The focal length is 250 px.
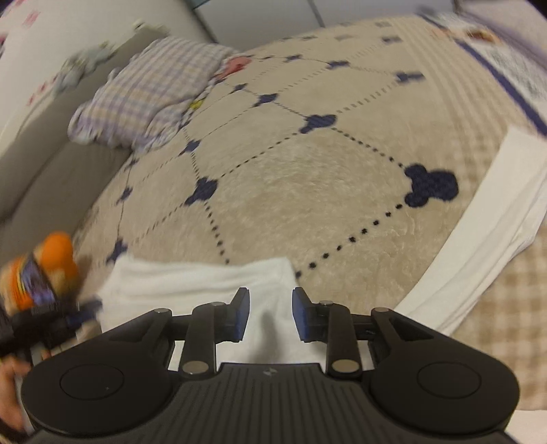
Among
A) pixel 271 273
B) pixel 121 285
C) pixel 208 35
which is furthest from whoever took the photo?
pixel 208 35

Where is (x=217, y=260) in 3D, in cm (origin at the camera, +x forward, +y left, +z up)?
(27.5, 5.7, -3.1)

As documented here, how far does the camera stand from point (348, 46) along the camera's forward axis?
56.6 cm

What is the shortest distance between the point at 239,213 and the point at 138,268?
0.518 ft

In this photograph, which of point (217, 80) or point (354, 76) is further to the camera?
point (217, 80)

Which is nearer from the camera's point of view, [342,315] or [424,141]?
[342,315]

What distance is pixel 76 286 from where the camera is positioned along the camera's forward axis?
413 millimetres

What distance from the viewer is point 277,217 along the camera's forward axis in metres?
0.276

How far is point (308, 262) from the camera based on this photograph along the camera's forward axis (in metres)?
0.227

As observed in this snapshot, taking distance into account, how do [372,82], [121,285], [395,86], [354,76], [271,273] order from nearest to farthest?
[271,273]
[121,285]
[395,86]
[372,82]
[354,76]

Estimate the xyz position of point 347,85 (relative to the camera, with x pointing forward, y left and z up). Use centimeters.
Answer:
(40.8, -14.7, 27.6)

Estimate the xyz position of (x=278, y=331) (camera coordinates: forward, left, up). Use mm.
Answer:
(188, -7, -78)

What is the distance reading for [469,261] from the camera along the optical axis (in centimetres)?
15.5

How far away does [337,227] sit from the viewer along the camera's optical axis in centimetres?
23.5

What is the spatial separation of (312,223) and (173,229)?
0.690 ft

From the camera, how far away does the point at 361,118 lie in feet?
1.061

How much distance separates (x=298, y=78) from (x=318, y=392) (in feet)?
2.055

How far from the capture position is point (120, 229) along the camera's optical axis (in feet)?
1.482

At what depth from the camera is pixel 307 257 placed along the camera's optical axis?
0.230 metres

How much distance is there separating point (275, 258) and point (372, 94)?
32.7cm

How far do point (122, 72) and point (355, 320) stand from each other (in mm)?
1038

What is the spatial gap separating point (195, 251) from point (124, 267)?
0.389 ft

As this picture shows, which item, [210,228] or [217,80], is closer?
[210,228]
